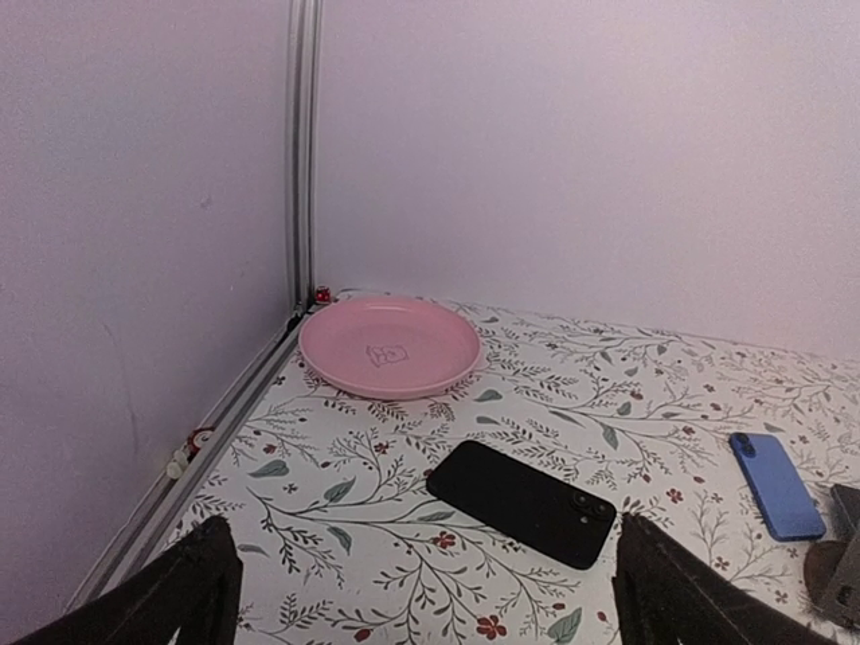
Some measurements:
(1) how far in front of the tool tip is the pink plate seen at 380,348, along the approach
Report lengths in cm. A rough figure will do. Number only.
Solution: 39
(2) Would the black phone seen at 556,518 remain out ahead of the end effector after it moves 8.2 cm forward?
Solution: Yes
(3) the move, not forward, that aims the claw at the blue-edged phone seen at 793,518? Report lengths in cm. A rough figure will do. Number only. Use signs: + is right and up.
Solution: 34, -21
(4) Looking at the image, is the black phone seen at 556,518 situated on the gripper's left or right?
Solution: right
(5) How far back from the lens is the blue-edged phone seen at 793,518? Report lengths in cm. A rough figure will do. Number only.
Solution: 30
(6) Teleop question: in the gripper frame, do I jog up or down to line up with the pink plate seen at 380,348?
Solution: down
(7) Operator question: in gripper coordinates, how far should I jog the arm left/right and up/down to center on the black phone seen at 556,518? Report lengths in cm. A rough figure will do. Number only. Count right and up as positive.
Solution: 10, -19
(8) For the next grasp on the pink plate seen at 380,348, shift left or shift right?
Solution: left
